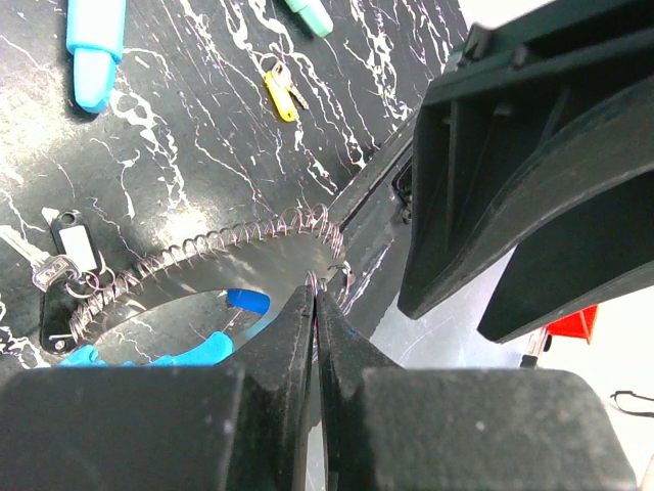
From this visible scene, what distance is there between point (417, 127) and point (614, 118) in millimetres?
76

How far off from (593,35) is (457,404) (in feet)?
0.338

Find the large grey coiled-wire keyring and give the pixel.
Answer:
(220, 240)

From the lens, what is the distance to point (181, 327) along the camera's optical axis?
1.025 ft

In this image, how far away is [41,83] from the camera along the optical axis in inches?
9.94

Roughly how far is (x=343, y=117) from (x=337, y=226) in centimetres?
12.2

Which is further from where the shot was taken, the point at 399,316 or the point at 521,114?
the point at 399,316

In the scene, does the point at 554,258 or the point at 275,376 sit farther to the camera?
the point at 554,258

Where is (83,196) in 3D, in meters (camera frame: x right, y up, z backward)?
(-0.159, 0.035, -0.267)

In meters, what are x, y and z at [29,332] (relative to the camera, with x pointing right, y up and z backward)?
(-0.180, -0.052, -0.245)

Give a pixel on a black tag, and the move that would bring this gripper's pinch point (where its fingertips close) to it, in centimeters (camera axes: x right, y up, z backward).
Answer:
(63, 246), offset (-16.4, 2.0, -10.8)

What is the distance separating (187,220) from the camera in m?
0.318

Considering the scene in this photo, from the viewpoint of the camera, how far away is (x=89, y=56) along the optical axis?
0.250 metres

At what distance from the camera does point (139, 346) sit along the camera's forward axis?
290 mm

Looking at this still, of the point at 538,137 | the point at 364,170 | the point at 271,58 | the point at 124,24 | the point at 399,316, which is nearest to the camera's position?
the point at 538,137

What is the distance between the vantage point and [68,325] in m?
0.257

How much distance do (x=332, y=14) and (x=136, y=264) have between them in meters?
0.339

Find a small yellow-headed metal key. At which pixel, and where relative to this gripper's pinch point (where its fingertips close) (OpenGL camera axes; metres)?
(281,90), offset (-0.034, 0.168, -0.230)

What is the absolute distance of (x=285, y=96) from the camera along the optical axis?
0.382 m

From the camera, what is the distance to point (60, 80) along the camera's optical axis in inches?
10.24
